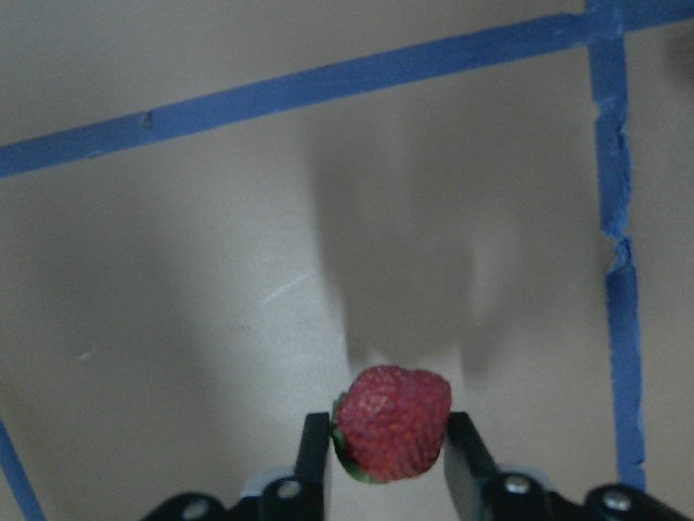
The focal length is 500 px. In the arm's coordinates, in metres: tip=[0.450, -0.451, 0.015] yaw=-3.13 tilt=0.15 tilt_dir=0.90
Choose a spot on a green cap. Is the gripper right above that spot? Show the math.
Green cap: pixel (349, 461)
Going straight down, the gripper lands at: (386, 443)
Error right in the image ≈ -0.010 m
Error up in the image ≈ 0.004 m
Image right, in the arm's axes = (cos(yaw), sin(yaw)) = (cos(-3.13), sin(-3.13)) = (-1.000, -0.012)
Image up, in the arm's axes = (-sin(yaw), cos(yaw)) = (0.012, -1.000)
Move = error right · image right + error up · image up = -0.010 · (-1.000, -0.012) + 0.004 · (0.012, -1.000) = (0.010, -0.004) m
Goal = tip + move = (0.450, -0.451) + (0.010, -0.004) = (0.460, -0.455) m
Length of the move = √(0.010² + (-0.004)²) = 0.011 m
Lined up (within 0.02 m)? 0.011 < 0.02, so yes
